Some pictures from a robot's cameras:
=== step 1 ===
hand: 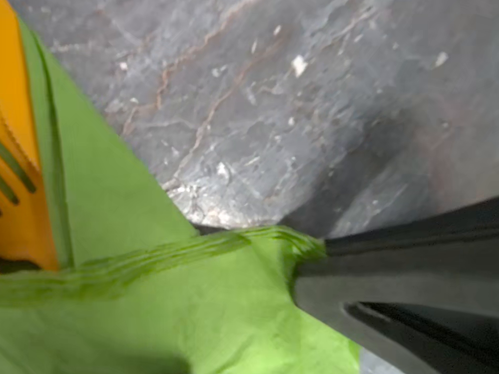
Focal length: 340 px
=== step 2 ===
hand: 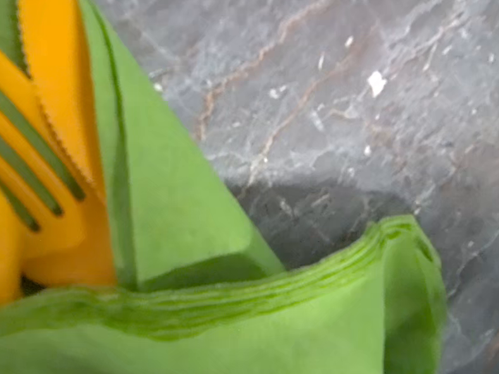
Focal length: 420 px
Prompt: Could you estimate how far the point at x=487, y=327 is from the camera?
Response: 0.126 meters

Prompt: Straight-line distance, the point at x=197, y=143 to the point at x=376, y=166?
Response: 0.044 meters

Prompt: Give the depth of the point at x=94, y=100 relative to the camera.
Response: 0.073 meters

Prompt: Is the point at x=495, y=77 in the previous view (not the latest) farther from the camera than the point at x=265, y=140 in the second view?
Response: yes

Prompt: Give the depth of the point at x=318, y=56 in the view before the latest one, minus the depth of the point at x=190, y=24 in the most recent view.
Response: 0.021 meters

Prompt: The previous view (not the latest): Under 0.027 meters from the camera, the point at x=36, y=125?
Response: no

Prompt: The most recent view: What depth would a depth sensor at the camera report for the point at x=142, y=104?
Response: 0.075 meters

